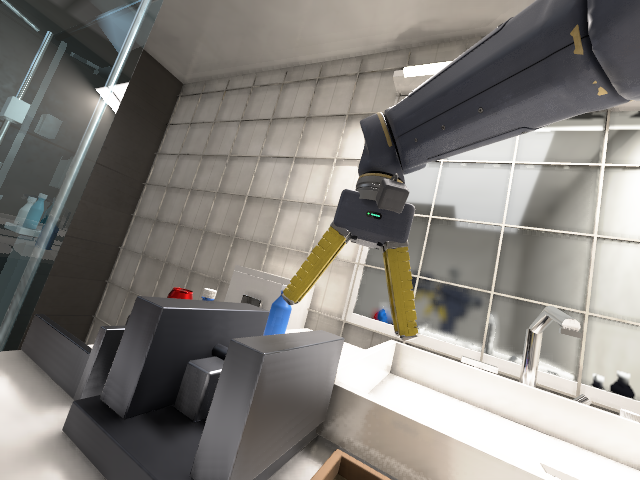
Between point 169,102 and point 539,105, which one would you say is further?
point 169,102

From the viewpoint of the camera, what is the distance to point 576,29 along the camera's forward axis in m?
0.14

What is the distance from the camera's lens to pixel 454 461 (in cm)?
31.3

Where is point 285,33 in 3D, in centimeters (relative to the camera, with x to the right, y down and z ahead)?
(-22.5, -134.9, 177.5)

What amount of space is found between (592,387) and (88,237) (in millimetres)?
3096

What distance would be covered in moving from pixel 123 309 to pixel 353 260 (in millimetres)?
1922

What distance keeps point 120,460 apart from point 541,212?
1472 mm

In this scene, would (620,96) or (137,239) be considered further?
(137,239)

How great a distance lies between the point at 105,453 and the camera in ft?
0.80

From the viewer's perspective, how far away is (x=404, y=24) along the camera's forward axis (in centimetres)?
151.5

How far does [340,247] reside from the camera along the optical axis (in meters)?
0.35

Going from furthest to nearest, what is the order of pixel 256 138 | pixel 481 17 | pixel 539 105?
pixel 256 138, pixel 481 17, pixel 539 105

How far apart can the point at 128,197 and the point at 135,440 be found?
265.3 centimetres

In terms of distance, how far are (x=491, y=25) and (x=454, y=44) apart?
179 millimetres

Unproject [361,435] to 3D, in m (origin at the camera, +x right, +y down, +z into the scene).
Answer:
(0.055, 0.259, 0.360)

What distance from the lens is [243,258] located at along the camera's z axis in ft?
5.81

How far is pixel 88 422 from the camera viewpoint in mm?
264

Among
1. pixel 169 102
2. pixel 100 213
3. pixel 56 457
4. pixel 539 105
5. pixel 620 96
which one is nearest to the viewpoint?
pixel 620 96

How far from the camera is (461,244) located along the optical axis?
1.25 m

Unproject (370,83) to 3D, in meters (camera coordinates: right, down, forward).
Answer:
(0.316, -0.978, 1.698)

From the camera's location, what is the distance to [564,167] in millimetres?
1156

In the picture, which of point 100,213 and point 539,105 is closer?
point 539,105

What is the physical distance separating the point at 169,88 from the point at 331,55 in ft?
5.34
